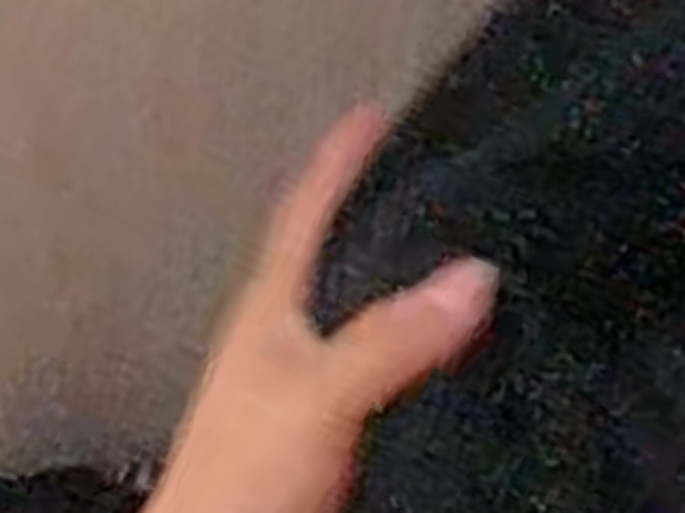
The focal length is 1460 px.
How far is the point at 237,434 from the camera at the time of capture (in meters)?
0.395

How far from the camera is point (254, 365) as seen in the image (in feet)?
1.310

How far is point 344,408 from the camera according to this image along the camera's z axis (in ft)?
1.279

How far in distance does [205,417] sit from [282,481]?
0.028 meters

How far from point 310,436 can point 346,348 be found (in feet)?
0.084

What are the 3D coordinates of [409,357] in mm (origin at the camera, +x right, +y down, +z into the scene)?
(17, 27, 393)

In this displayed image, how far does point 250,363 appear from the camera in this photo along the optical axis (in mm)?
400

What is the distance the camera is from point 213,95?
0.708m

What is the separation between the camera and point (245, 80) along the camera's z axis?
705mm

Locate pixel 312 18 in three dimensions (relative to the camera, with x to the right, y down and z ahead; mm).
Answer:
(-15, -112, 693)

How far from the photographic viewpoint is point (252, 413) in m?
0.396

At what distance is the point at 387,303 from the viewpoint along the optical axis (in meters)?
0.399

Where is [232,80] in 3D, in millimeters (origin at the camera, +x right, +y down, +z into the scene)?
(-53, -85, 705)

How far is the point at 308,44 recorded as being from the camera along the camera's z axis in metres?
0.700

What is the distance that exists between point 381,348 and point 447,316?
0.064ft

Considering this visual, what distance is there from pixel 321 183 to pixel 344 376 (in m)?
0.073
